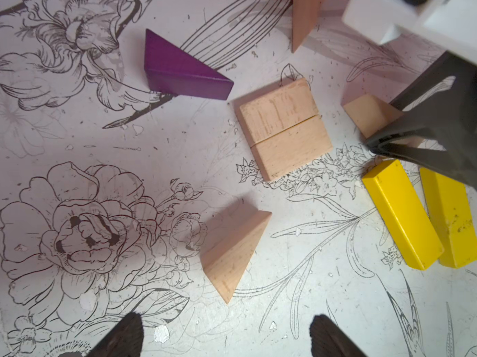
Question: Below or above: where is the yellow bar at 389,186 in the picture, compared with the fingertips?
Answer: The yellow bar at 389,186 appears above the fingertips in the picture.

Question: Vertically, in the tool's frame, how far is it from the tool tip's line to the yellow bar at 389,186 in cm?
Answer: Offset is 0.8 cm up.

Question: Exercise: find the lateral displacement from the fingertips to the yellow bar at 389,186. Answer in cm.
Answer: Close to 13.6 cm right.

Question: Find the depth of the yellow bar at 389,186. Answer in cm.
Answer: It's about 19.5 cm away.

